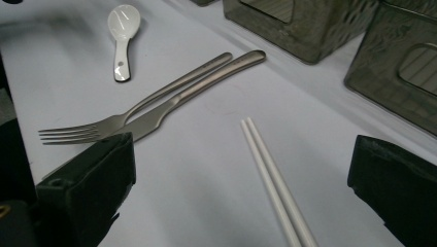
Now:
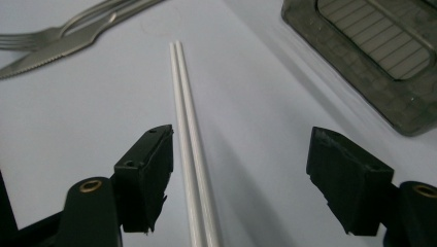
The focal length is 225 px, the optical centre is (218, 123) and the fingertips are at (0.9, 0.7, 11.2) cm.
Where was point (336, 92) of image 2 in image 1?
out of view
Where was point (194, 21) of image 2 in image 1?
[258, 96]
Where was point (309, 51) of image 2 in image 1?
[388, 116]
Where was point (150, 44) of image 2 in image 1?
[220, 123]
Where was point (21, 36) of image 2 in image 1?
[84, 127]
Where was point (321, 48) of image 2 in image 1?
[401, 111]
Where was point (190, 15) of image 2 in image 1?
[252, 92]
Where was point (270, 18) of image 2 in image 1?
[334, 87]
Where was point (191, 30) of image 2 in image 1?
[258, 105]
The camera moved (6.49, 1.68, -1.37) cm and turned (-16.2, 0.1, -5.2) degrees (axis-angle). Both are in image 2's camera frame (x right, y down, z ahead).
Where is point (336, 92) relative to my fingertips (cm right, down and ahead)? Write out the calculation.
Same point in image 1: out of view, so can't triangulate
Depth by eye ≈ 17.6 cm
Right of the camera = (x − centre x) × depth ÷ focal length = (336 − 218) × 17.6 ÷ 225 = 9.2 cm
Down from the camera = (y − centre y) × depth ÷ focal length = (92 − 123) × 17.6 ÷ 225 = -2.4 cm
From the fingertips = (right, down, depth) − fingertips = (9.2, -2.4, 17.6) − (0.9, 0.7, 11.2) = (8.3, -3.1, 6.4) cm
Between the fingers? no
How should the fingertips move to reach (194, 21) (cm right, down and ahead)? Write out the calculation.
Same point in image 1: (258, 96)
Lens distortion: small
With the camera's turn undone = (258, 96) rotated by (16.2, -0.1, 5.2) degrees = (266, 32)
Parallax in x = 266 − 194 = 72 px
Pixels from centre = 266 − 218 = 48 px
Depth = (focal length × move right − pixels from centre × move ahead) ÷ parallax = (225 × 6.49 − 48 × (-1.37)) ÷ 72 = (1460.25 − (-65.76)) ÷ 72 = 1526.01 ÷ 72 = 21.2 cm
Right of the camera = (x − centre x) × depth ÷ focal length = (194 − 218) × 21.2 ÷ 225 = -2.3 cm
Down from the camera = (y − centre y) × depth ÷ focal length = (21 − 123) × 21.2 ÷ 225 = -9.6 cm
From the fingertips = (right, down, depth) − fingertips = (-2.3, -9.6, 21.2) − (0.9, 0.7, 11.2) = (-3.2, -10.3, 10.0) cm
Between the fingers? no
